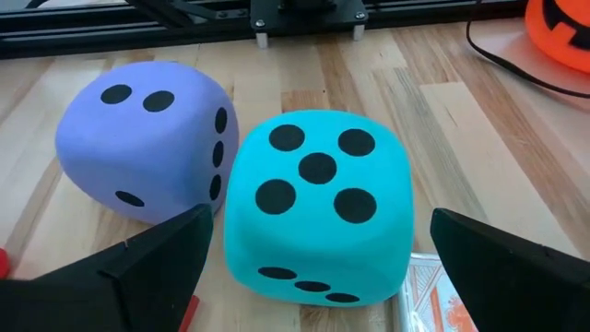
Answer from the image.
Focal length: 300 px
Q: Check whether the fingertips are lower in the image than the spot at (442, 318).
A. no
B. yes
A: A
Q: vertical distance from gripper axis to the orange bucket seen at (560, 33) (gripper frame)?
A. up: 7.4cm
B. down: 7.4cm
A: A
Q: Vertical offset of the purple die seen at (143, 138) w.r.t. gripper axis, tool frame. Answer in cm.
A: up: 1.6cm
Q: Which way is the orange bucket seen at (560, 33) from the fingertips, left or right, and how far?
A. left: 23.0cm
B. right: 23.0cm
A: B
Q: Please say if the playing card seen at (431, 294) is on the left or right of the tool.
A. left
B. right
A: B
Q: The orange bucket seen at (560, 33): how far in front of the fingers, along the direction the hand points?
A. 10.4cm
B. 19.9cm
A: B
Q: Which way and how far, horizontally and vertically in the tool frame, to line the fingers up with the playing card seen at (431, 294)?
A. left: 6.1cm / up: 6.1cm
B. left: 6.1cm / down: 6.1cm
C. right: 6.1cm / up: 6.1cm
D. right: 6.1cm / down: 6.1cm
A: D
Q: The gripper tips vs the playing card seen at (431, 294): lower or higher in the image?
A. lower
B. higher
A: B
